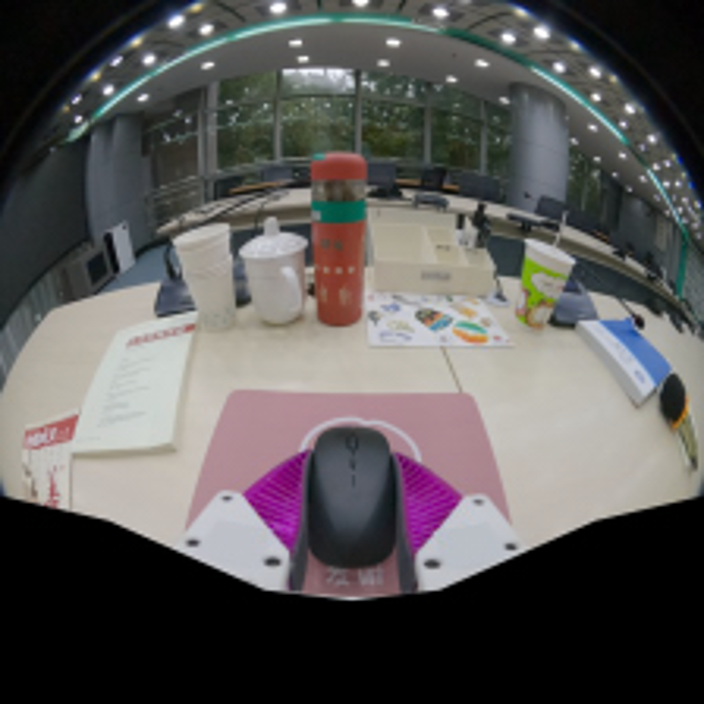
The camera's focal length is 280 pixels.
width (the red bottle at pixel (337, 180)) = 0.06 meters
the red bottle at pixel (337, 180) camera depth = 0.26 meters
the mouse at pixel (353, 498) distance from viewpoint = 0.12 meters
